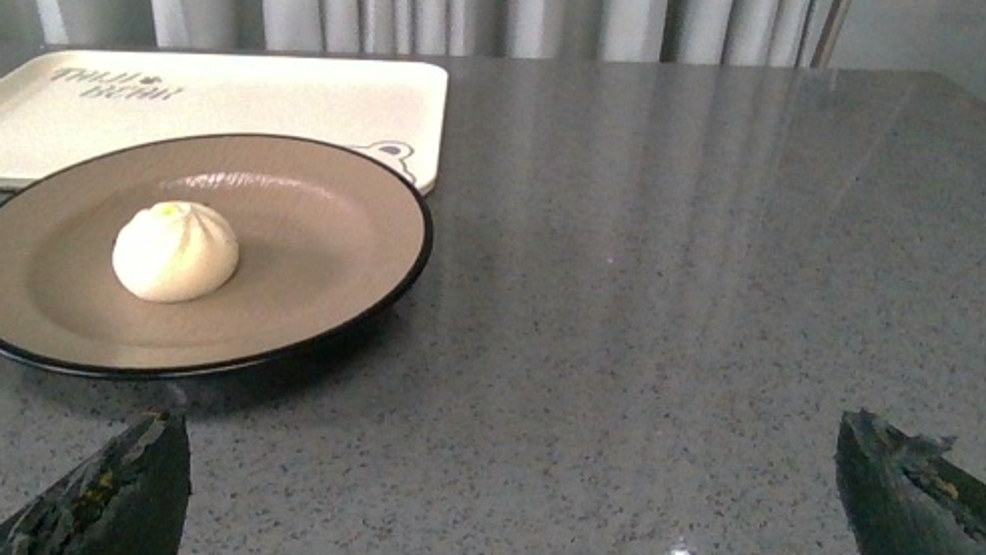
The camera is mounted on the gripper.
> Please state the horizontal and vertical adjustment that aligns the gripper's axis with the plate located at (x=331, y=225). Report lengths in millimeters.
63mm left; 134mm down
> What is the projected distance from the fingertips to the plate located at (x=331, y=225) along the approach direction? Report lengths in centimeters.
30.8cm
